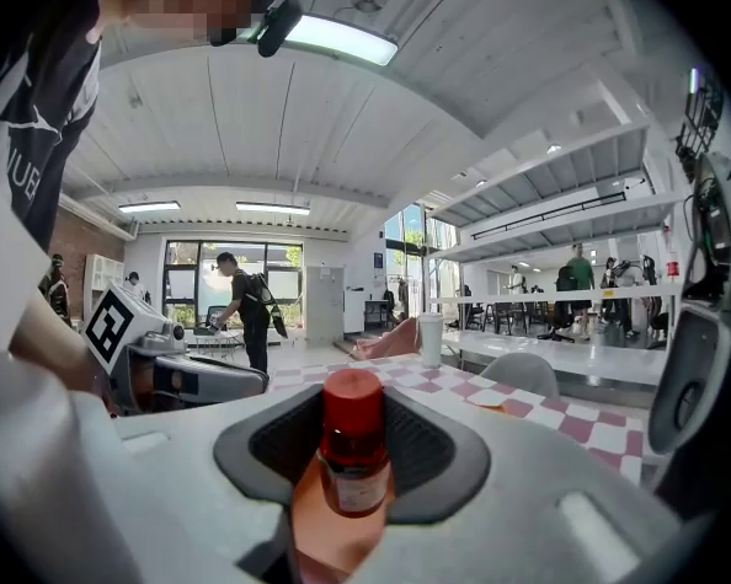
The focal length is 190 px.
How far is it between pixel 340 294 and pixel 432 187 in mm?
2896

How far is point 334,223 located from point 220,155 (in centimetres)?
279.3

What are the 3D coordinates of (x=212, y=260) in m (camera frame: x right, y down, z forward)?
(-3.679, -0.795, 3.674)

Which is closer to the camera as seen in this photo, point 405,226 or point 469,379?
point 469,379

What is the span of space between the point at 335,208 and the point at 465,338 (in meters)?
3.282

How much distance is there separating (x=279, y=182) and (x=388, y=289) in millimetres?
3832

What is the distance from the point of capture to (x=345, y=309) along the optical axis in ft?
14.038

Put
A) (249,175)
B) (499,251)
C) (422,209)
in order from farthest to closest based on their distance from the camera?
(249,175) > (422,209) > (499,251)

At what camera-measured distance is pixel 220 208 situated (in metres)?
2.946

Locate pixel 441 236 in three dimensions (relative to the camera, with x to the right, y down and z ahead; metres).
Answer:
(2.908, -2.127, 6.777)

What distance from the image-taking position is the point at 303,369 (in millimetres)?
617

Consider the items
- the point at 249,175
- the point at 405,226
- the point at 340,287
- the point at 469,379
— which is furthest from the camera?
the point at 405,226

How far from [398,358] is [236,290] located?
71.24 inches

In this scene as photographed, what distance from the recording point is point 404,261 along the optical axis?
5771 millimetres

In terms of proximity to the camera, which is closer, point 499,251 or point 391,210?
point 499,251

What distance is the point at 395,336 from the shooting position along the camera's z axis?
1.734 m

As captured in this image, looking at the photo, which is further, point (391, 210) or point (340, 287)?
point (340, 287)

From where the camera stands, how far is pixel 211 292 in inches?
143.44

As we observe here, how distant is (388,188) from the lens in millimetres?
2902

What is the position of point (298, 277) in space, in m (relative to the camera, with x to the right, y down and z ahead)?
(-1.728, -0.387, 4.621)

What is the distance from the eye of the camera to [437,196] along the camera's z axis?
630.2cm

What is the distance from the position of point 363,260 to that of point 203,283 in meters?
4.112

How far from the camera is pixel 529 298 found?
3.142 feet
